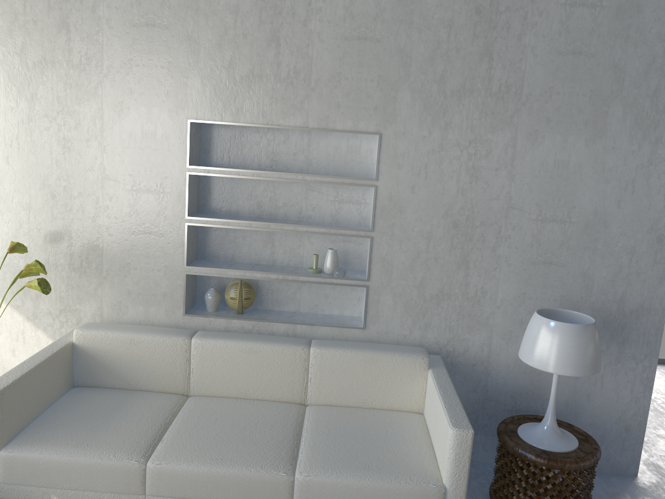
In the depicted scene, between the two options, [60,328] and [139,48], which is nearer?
[139,48]

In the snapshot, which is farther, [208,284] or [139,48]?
[208,284]

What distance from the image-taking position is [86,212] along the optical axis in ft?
9.45

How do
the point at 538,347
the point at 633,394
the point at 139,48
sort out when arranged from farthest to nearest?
1. the point at 633,394
2. the point at 139,48
3. the point at 538,347

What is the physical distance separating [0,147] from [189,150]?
94 cm

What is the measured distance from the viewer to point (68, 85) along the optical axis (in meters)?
2.77

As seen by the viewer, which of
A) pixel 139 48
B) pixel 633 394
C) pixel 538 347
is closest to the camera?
pixel 538 347

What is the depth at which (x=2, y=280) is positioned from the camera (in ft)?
9.68

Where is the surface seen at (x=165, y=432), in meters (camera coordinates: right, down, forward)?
(-0.70, 0.77, 2.43)

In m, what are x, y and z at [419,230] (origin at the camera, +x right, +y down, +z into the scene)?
(0.43, -0.09, 2.85)

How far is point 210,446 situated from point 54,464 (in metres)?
0.58

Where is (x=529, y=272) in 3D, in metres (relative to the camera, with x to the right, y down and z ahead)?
(0.98, 0.11, 2.87)

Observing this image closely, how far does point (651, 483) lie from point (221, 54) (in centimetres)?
305

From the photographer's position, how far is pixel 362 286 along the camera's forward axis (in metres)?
2.90

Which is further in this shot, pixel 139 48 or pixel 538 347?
pixel 139 48

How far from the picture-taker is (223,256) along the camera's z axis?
10.2 ft

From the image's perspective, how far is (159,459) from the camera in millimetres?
2213

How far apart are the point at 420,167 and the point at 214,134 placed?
108 centimetres

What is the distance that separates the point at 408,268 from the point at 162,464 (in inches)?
56.5

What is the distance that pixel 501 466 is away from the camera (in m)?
2.65

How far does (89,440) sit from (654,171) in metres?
2.79

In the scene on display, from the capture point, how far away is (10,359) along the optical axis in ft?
9.93

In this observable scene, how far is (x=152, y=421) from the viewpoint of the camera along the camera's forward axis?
8.12ft
